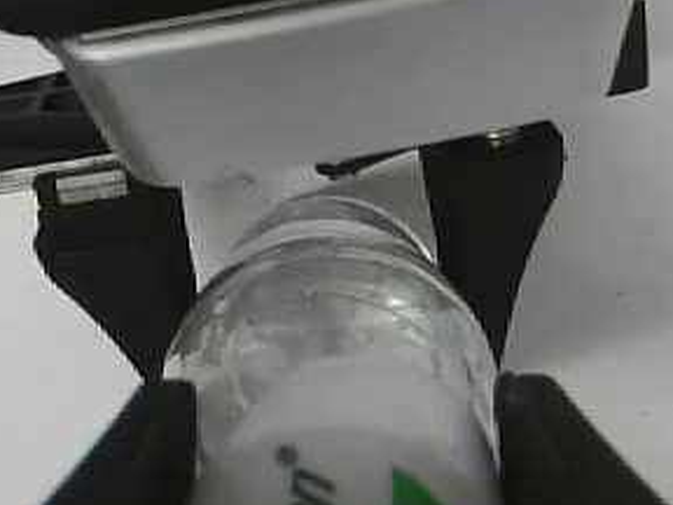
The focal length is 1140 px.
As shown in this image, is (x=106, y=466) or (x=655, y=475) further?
(x=655, y=475)

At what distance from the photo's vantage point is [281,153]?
0.474 feet

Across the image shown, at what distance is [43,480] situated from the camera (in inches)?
11.88

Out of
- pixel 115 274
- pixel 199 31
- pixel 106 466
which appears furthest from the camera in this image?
pixel 115 274

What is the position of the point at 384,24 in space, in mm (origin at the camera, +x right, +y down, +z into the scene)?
(6, -27, 133)

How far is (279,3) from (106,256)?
96mm

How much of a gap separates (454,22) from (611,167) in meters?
0.164

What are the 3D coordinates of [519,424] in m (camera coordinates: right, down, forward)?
(0.017, 0.016, 0.105)

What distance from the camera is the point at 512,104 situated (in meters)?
0.144

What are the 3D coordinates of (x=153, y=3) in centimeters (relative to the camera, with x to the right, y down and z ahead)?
(-2.1, -2.9, 13.2)

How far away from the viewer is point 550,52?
140 mm

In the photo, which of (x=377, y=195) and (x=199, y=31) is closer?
(x=199, y=31)

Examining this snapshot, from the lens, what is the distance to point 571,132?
0.287m

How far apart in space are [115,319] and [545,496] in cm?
14.2

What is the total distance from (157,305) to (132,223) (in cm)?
1.6

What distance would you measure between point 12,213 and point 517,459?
8.50 inches

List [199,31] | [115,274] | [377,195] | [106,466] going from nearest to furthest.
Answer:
[106,466] < [199,31] < [115,274] < [377,195]

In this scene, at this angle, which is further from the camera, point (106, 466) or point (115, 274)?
point (115, 274)

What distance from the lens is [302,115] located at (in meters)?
0.141

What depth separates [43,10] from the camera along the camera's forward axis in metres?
0.132

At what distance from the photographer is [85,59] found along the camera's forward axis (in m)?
0.133

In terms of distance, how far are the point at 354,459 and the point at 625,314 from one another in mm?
205

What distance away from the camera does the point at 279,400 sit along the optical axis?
10.8cm
